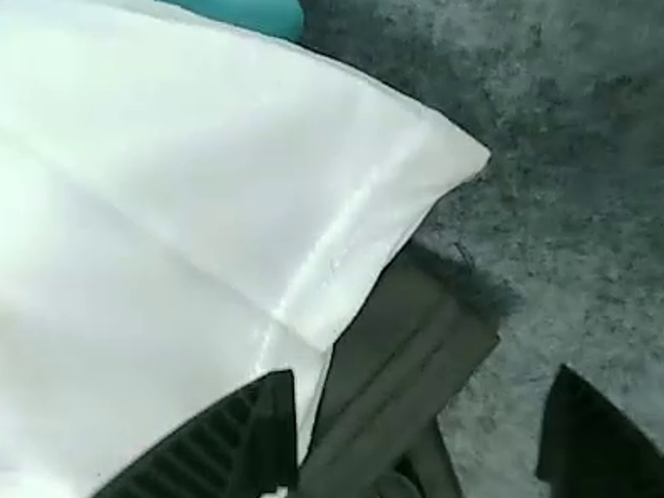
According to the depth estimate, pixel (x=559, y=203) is 20.4 centimeters from the camera.
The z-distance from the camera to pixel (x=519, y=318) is 20.8 centimeters.
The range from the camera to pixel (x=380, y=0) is 21.3 centimeters.
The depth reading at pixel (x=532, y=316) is 20.7 centimeters.
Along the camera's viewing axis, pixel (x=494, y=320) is 20.9 centimeters out.
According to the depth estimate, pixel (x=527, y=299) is 20.7 centimeters from the camera.
